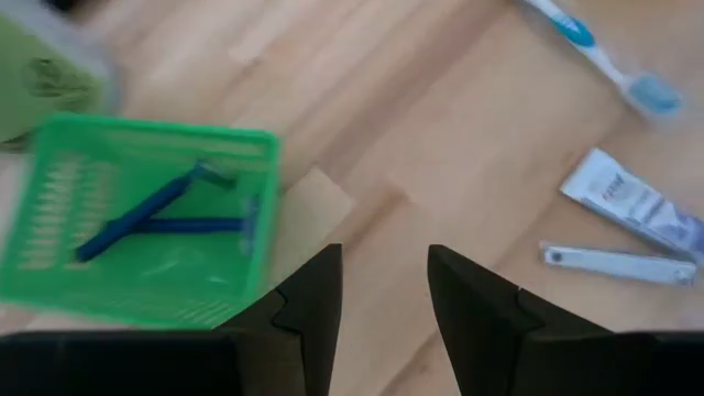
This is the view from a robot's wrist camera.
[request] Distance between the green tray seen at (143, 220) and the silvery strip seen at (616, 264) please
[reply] ~0.302 m
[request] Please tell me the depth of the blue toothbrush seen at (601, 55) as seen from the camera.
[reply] ~0.241 m
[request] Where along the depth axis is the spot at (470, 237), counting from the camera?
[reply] ~0.232 m
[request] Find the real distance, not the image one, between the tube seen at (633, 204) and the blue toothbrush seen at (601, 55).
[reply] ~0.104 m
